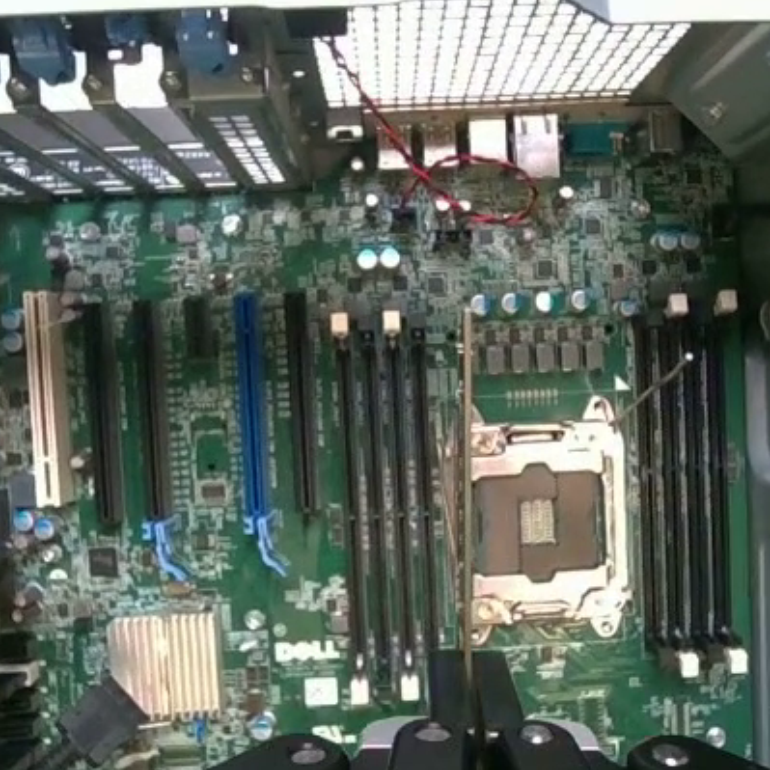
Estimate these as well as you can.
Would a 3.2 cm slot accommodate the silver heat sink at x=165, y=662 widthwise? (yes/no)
No
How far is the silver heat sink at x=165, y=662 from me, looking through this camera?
Close to 31.7 cm.
